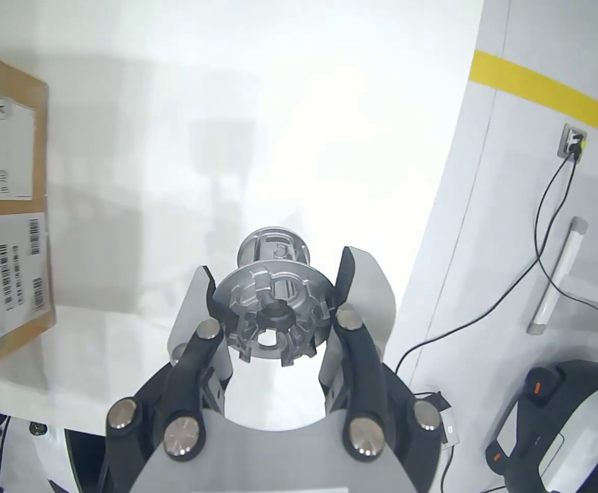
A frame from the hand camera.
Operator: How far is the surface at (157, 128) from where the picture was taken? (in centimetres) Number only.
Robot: 21.3
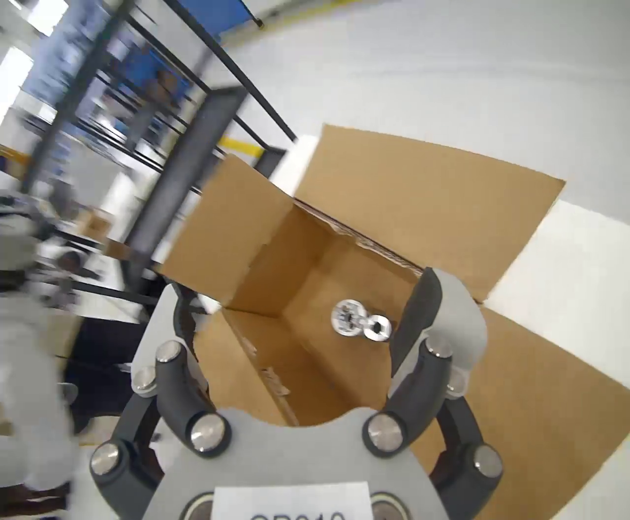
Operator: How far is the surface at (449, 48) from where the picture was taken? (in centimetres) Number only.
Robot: 126.8
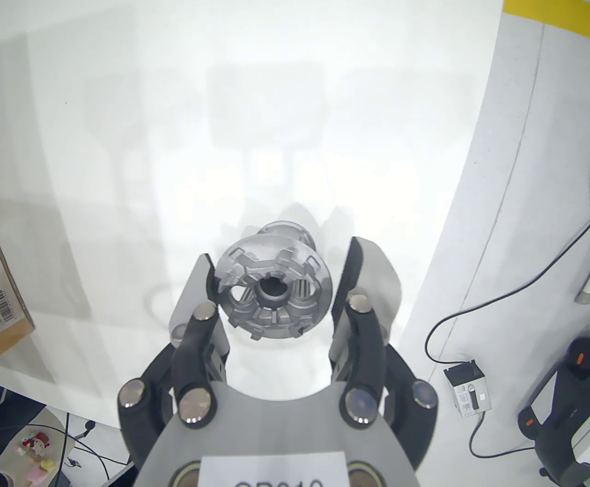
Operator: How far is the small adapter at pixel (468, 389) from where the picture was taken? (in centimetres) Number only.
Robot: 80.0
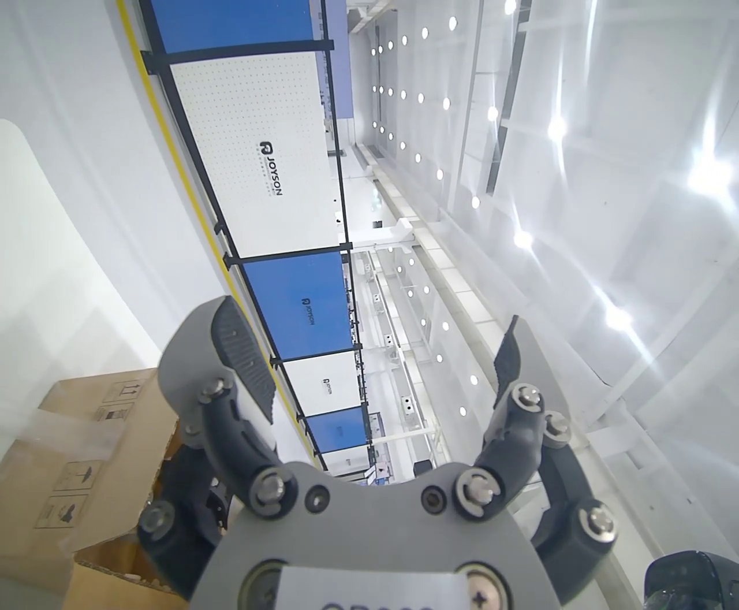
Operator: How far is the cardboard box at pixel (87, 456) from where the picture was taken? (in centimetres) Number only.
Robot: 27.2
